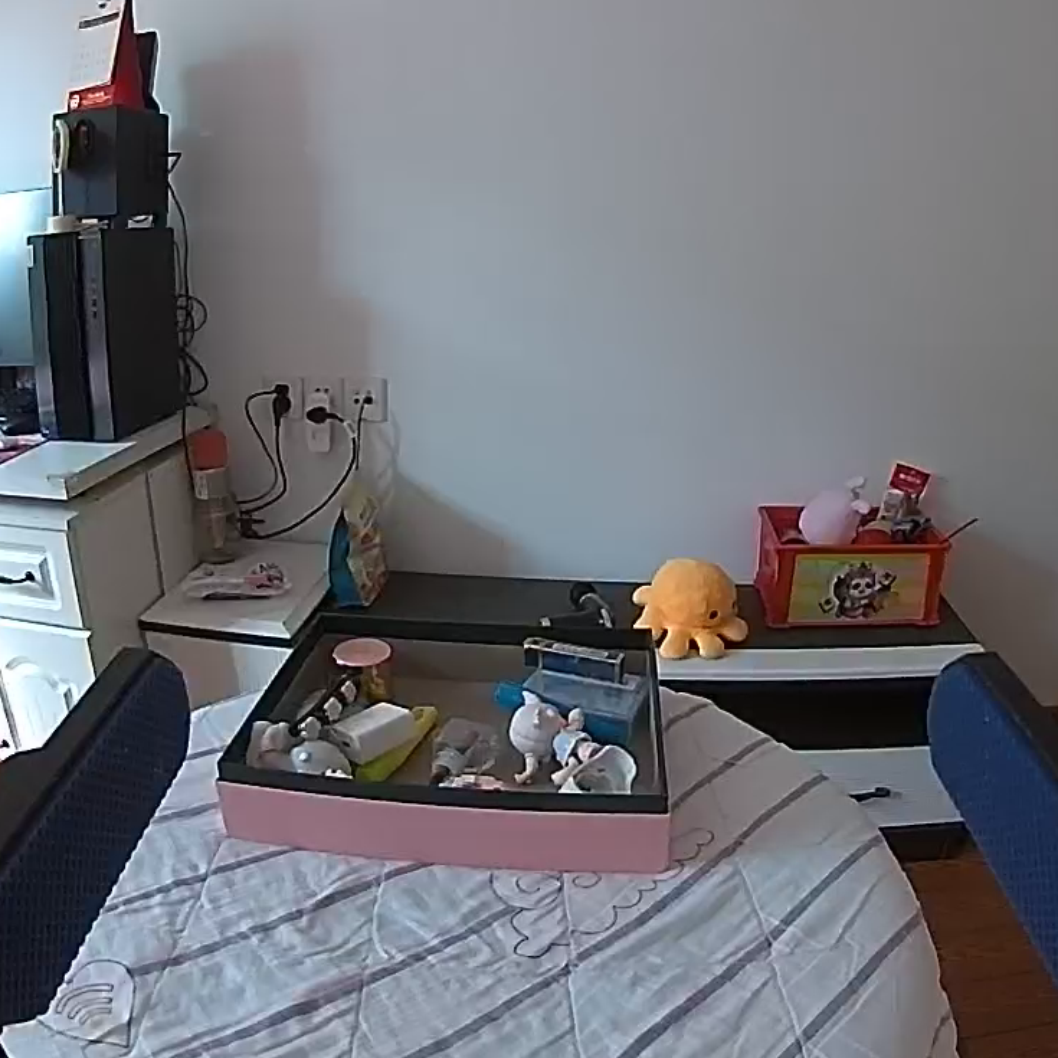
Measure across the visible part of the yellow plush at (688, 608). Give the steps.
Physical size ≈ 18.1 cm
Edges: (657, 570), (723, 652)
Size in pixels = sqrt((723 - 657)^2 + (652 - 570)^2) = 105 px
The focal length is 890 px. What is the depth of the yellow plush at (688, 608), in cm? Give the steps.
Depth = focal length * physical size / size in pixels = 890 * 18.1 / 105 = 153.4 cm
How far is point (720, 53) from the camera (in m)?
1.59
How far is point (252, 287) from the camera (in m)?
1.71
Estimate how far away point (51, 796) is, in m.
0.08
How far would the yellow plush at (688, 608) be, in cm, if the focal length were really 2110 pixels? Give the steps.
Depth = focal length * physical size / size in pixels = 2110 * 18.1 / 105 = 363.7 cm
